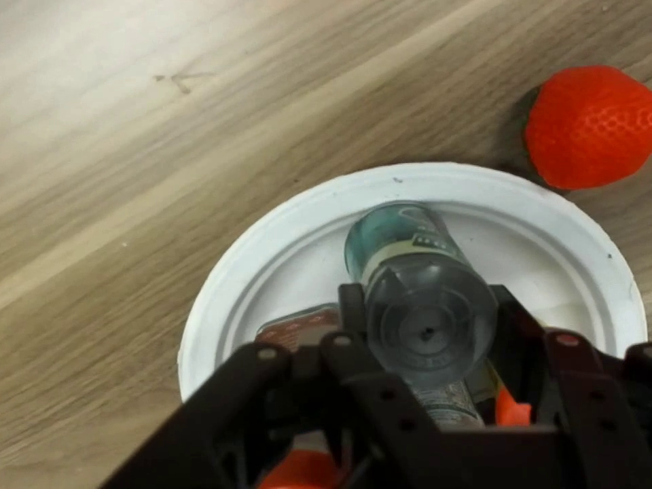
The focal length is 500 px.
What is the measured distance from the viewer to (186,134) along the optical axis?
0.701 ft

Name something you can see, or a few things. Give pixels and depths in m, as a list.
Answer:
- green label [430,332]: 0.151 m

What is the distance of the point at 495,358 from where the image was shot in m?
0.155

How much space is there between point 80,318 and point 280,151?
0.428 feet

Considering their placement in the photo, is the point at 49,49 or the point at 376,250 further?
the point at 49,49

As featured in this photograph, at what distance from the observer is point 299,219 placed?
0.204m

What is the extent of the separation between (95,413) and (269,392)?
0.665 feet

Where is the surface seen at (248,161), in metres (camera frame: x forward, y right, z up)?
(0.217, -0.033, 0.036)

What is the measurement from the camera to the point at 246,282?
21.7 centimetres

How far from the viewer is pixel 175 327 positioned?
0.247 m

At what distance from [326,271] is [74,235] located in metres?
0.117

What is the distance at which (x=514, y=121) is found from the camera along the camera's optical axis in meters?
0.209

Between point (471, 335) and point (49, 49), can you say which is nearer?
point (471, 335)

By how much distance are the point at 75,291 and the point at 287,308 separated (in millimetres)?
102

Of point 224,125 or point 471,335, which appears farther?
point 224,125

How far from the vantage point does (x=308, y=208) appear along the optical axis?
0.660 feet

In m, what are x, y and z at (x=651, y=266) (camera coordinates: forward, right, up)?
(0.232, 0.153, -0.010)

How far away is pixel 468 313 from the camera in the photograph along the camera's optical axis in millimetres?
150
